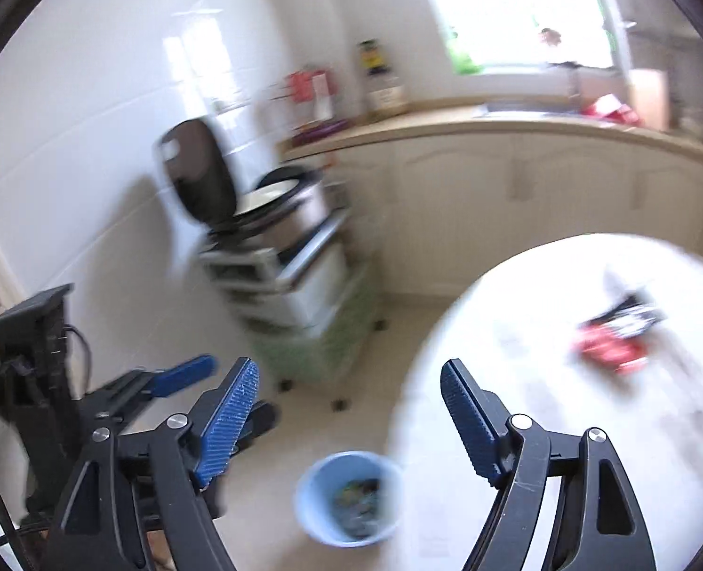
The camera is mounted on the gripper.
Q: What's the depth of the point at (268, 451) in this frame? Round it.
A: It's 38 in away.
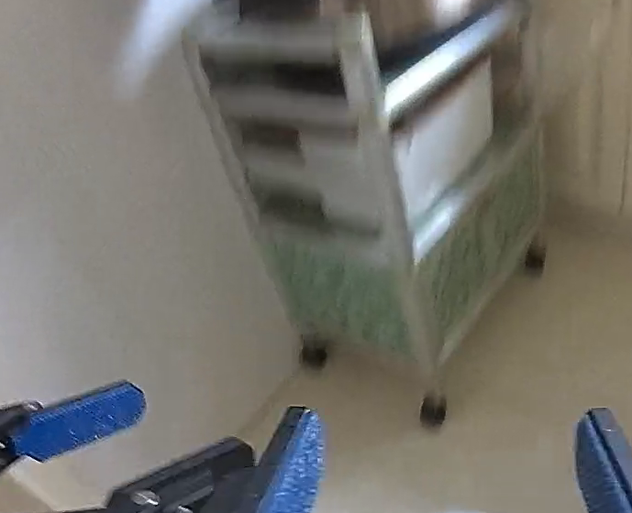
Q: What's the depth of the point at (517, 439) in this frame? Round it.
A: It's 35 in away.
